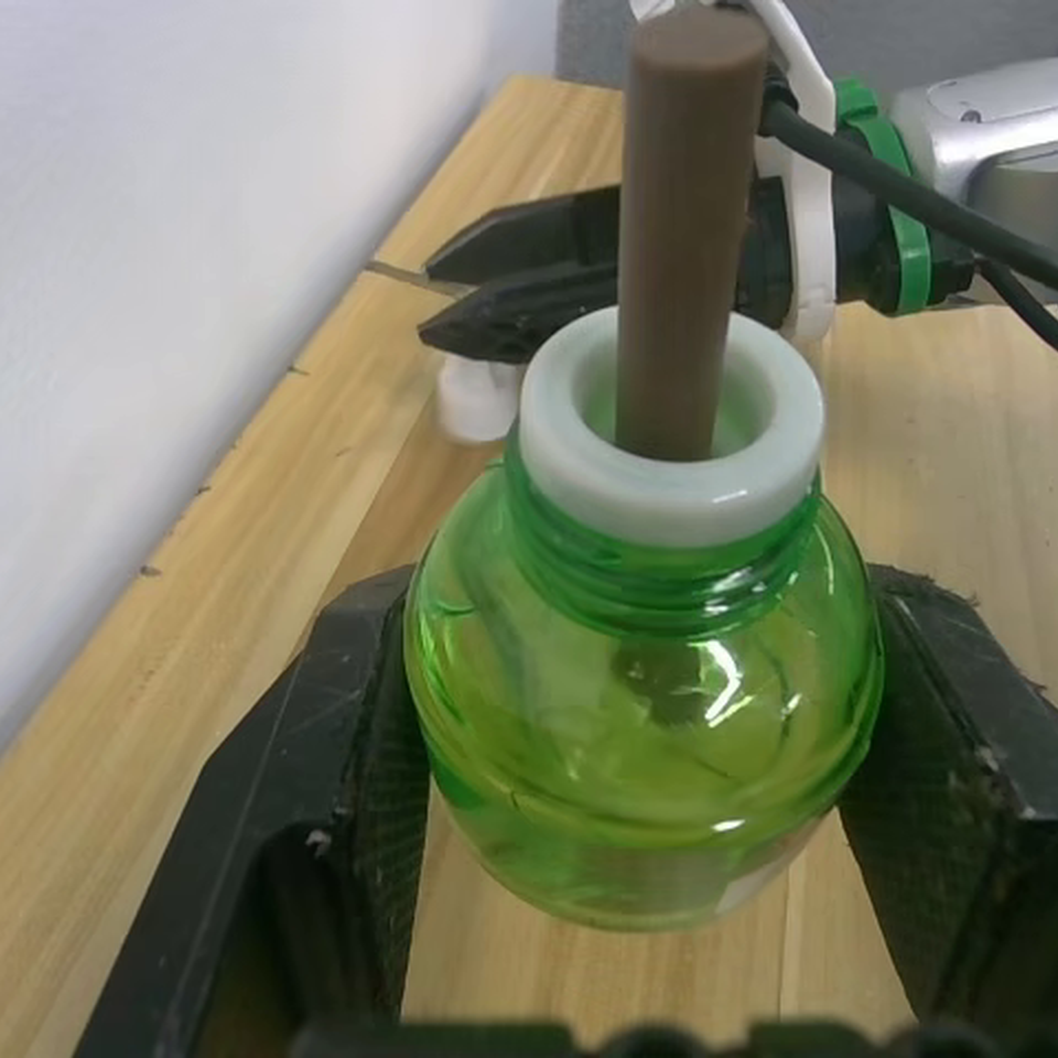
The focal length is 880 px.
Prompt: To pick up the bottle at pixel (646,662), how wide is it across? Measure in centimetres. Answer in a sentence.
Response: The estimated width of the bottle at pixel (646,662) is 4.0 centimetres.

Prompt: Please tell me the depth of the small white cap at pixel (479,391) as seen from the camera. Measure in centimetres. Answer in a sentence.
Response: The range from the camera to the small white cap at pixel (479,391) is 28.0 centimetres.

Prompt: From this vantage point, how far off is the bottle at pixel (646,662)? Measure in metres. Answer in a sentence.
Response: In camera coordinates, the bottle at pixel (646,662) has a depth of 0.066 metres.

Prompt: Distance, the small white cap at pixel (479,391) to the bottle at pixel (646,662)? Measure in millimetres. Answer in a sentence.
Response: Measured point to point, the small white cap at pixel (479,391) and the bottle at pixel (646,662) are 223 millimetres apart.

